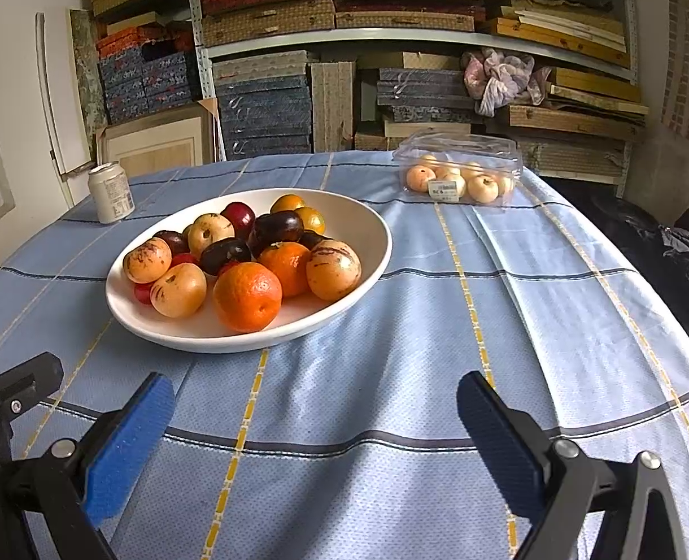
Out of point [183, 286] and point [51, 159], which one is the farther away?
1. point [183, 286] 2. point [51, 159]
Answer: 2
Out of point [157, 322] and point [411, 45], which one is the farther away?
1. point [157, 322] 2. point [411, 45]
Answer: 2
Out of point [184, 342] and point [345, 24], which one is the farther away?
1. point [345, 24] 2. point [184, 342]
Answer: 1
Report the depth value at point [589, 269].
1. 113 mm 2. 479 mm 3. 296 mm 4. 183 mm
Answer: 3
